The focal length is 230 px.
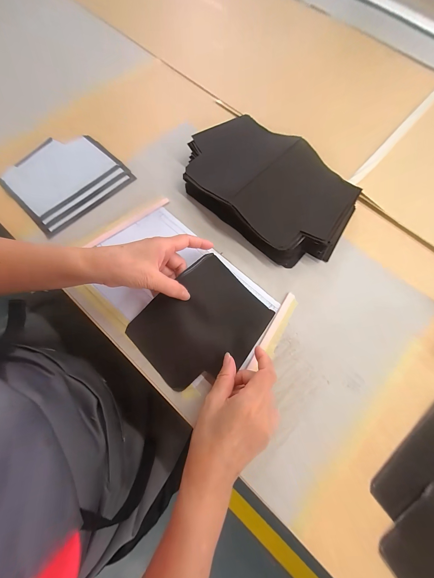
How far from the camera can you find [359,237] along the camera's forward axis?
1.218ft

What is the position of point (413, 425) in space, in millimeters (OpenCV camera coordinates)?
(252, 175, 295)

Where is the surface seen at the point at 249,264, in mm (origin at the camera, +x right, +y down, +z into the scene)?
(51, -38, 361)

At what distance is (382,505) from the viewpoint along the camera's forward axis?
0.268 meters

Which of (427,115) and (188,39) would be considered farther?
(188,39)

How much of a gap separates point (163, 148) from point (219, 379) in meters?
0.427

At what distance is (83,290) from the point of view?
32.9cm

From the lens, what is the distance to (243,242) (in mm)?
367

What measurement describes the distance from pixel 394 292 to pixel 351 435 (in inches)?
8.55

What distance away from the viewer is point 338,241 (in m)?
0.372

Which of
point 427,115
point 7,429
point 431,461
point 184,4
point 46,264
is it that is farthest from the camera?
point 184,4

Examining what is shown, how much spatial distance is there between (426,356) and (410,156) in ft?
1.227

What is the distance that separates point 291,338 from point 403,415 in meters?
0.166

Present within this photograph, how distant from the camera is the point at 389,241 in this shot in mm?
373

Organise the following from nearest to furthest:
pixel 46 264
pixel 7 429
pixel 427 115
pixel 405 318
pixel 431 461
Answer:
pixel 7 429 < pixel 46 264 < pixel 431 461 < pixel 405 318 < pixel 427 115

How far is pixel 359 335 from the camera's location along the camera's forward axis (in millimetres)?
335

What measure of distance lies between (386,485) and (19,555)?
0.360m

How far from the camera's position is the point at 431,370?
1.050ft

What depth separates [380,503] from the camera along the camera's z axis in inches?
10.57

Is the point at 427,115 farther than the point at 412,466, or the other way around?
the point at 427,115

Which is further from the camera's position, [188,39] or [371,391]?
[188,39]

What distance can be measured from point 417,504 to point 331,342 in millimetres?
196

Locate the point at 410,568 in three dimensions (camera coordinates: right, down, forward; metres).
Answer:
(0.211, 0.306, 0.252)
